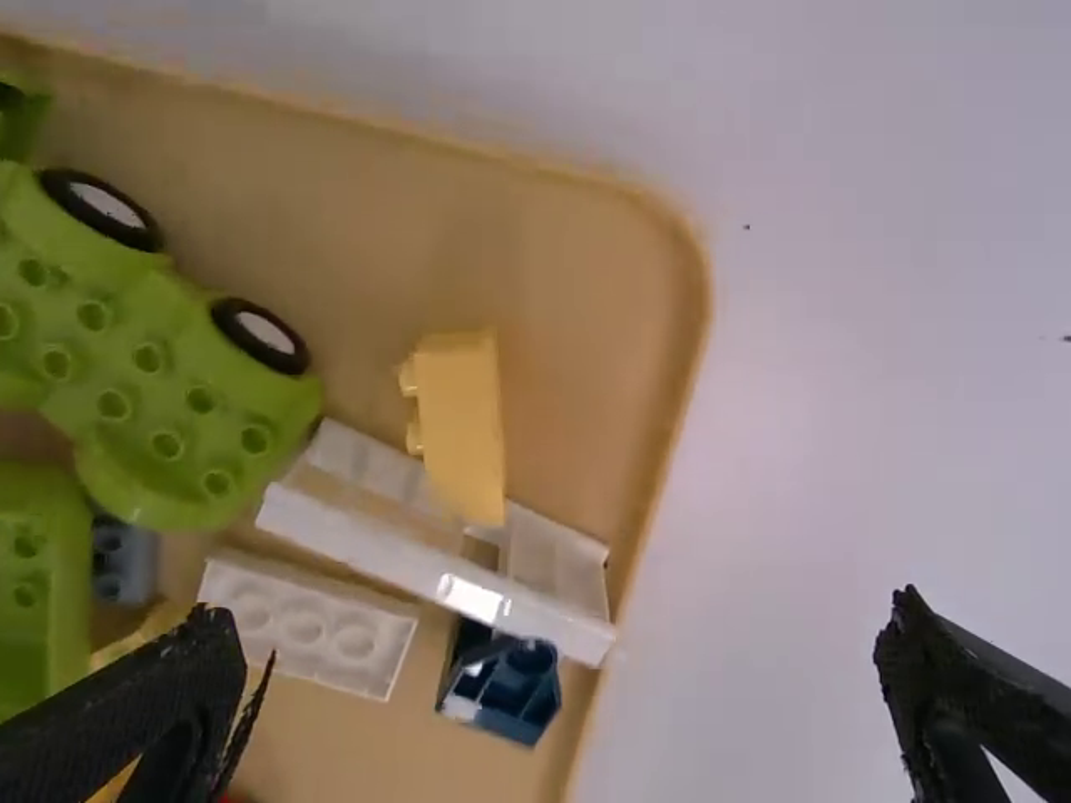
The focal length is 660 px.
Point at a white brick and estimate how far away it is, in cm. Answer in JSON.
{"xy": [308, 624], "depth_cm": 20.5}
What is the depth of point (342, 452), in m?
0.19
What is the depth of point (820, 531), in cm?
22.0
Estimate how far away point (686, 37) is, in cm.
17.9
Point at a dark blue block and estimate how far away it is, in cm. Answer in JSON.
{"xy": [502, 685], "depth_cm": 18.8}
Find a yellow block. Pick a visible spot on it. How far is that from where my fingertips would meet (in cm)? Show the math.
Where the fingertips would meet: at (553, 644), depth ≈ 9.5 cm
Yellow block: at (457, 422), depth ≈ 17.2 cm
Ahead = object depth − fingertip depth = 17.2 − 9.5 = 7.7 cm
Right of the fingertips ≈ -2.5 cm
Down from the fingertips ≈ -3.1 cm
Straight-line distance = √(ahead² + right² + down²) = √(7.7² + (-2.5)² + (-3.1)²) = 8.7 cm
